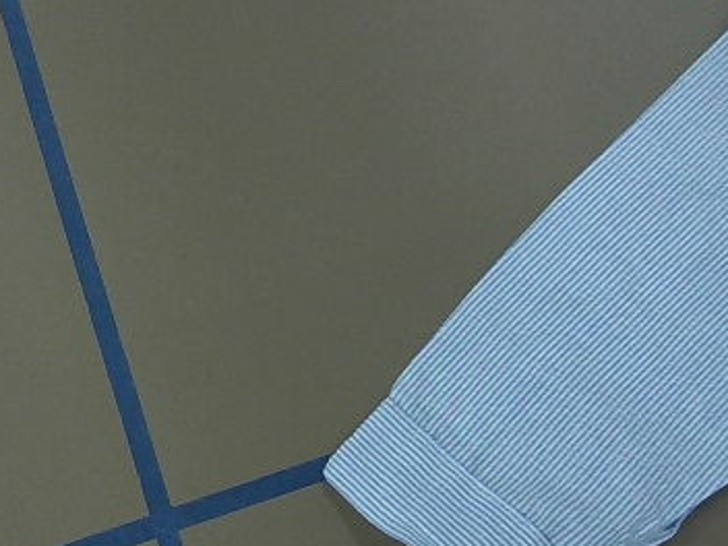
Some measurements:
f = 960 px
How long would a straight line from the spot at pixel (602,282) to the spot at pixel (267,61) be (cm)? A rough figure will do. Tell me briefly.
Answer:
About 18 centimetres apart.
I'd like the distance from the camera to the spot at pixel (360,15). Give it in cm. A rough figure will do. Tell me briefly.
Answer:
Maybe 46 centimetres.
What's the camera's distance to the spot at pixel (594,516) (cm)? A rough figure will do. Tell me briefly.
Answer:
Roughly 40 centimetres from the viewpoint.
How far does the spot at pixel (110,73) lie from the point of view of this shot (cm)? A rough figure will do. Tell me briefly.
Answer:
45 centimetres from the camera.
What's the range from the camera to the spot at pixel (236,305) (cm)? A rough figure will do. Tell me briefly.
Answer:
That's 43 centimetres.
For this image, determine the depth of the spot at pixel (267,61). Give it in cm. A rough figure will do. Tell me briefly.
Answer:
Approximately 45 centimetres.
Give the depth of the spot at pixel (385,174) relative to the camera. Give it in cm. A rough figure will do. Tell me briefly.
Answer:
44 centimetres or so.
